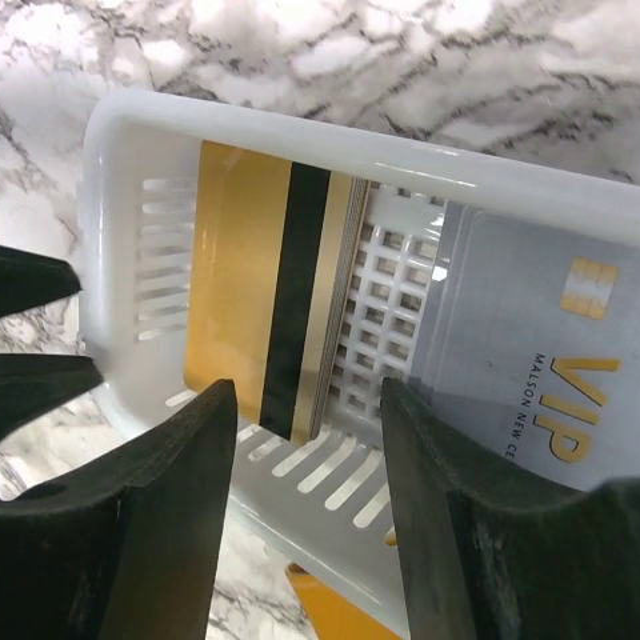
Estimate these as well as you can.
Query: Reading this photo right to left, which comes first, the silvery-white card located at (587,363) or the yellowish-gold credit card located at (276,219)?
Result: the silvery-white card
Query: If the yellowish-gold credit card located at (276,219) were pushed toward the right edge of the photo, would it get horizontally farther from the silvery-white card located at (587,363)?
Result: no
